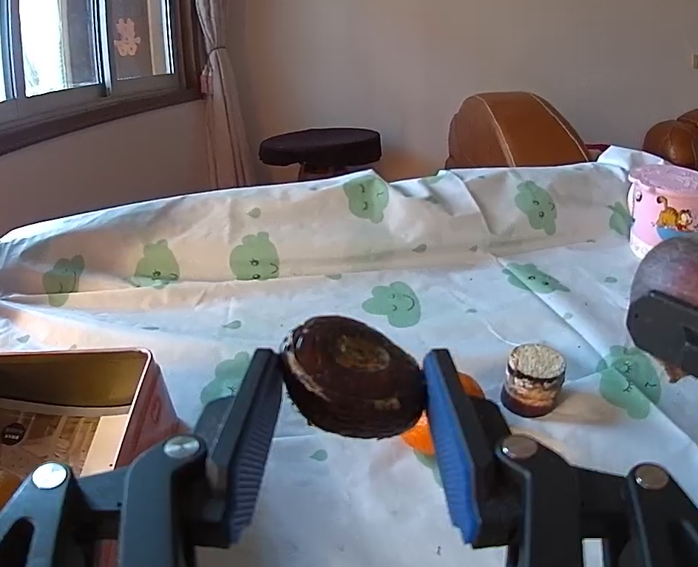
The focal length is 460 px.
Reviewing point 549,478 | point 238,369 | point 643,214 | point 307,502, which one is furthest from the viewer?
point 643,214

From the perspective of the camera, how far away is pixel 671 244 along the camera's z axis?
117mm

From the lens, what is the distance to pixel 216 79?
6.837 ft

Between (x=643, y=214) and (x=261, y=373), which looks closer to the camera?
(x=261, y=373)

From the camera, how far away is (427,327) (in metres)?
0.32

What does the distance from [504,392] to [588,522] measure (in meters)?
0.18

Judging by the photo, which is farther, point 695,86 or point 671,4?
point 695,86

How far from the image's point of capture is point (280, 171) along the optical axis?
2.43 meters

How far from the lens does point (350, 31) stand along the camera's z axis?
2.20 m

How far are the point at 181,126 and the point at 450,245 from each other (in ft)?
6.41

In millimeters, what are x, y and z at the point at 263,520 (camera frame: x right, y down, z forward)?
(-38, 106, 180)

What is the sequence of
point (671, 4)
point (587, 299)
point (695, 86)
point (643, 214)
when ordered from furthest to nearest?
1. point (695, 86)
2. point (671, 4)
3. point (643, 214)
4. point (587, 299)

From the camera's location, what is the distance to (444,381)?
10.4 cm

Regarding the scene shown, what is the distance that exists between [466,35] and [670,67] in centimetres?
129.4

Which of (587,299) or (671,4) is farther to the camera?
(671,4)

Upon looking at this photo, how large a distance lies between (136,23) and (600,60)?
246.2cm

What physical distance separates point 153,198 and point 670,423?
78.17 inches

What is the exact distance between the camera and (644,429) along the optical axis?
19.9 cm

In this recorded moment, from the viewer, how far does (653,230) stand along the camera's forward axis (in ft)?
1.19

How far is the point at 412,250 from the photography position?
407 mm

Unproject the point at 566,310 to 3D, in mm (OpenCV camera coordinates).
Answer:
(162, 23, 312)

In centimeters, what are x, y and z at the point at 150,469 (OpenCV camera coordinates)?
(-3.6, 3.4, 7.1)
